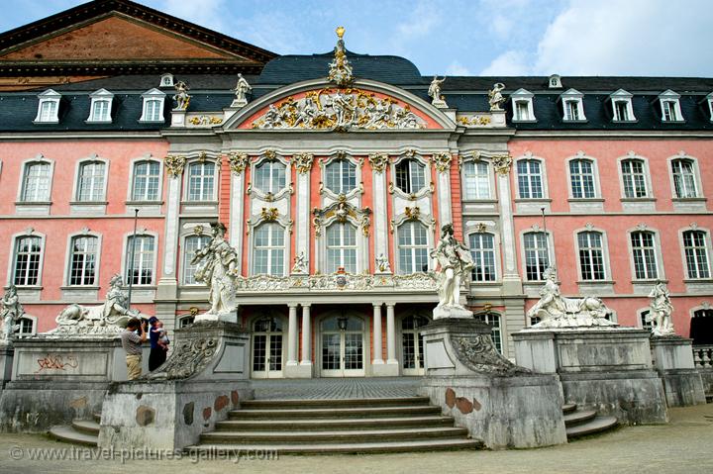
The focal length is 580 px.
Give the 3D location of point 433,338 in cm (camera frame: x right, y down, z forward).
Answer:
(147, 196, 1119)

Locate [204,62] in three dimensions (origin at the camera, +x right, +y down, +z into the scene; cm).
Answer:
(-982, -1126, 3766)

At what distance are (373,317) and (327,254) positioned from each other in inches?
141

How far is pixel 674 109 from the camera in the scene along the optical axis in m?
30.0

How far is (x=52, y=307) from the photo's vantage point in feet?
85.4

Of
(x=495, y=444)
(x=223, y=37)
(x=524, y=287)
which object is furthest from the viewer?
(x=223, y=37)

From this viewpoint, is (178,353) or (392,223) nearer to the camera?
(178,353)

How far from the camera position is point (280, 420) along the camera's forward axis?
977 centimetres

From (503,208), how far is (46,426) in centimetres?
2164

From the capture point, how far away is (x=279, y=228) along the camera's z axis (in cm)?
2689

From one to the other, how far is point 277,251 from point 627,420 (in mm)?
17472

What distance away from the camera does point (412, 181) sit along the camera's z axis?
91.5 feet

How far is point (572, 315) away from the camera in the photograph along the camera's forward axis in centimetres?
1327

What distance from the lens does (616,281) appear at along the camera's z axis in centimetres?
2725

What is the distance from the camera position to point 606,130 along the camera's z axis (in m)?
28.9

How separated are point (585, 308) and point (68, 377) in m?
11.2

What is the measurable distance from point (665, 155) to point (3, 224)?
1261 inches

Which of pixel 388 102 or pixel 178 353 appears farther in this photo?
pixel 388 102

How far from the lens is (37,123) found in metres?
28.5

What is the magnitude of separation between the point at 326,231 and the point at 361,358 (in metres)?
6.00

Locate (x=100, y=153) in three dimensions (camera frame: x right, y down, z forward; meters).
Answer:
(-12.28, -3.99, 27.97)

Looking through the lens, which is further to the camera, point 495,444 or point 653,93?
point 653,93

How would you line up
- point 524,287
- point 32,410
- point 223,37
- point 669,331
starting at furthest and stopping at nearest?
point 223,37
point 524,287
point 669,331
point 32,410
